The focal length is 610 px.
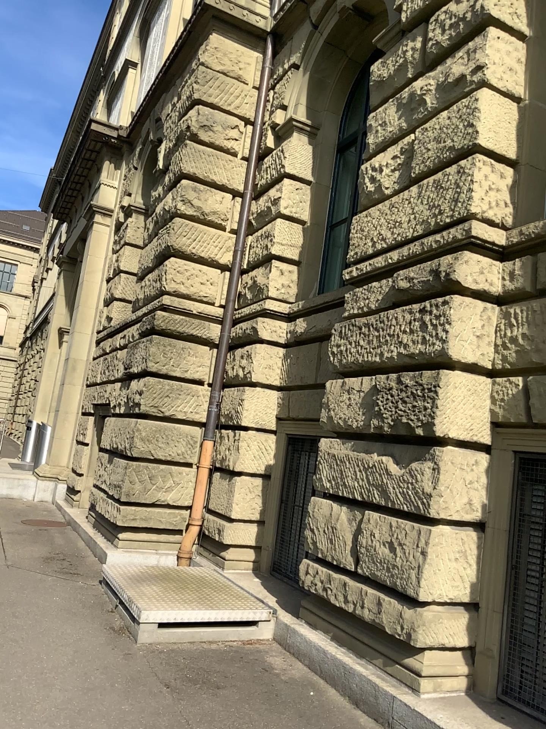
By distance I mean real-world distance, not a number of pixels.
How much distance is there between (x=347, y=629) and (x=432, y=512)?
1.20m

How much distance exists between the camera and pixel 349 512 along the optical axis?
4.61m

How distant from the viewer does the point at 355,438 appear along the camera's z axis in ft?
15.5

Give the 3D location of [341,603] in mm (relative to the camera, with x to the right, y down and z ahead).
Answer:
(513, 1827, 4488)

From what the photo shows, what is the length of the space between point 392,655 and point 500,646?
0.69m

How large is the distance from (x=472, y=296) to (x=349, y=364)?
1.24 m

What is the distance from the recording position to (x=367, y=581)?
4285mm

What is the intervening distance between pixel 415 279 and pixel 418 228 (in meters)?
0.44

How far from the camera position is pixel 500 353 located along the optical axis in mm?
4094

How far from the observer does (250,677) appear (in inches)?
167

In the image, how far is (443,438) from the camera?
3971mm

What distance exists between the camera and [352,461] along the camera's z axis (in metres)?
4.68

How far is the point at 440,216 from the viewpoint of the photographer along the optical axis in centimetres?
446

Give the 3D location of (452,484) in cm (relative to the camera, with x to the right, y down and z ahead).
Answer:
(117, 82, 392)

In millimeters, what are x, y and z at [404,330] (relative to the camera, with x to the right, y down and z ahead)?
(962, -192, 4422)

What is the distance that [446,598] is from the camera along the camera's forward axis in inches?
150
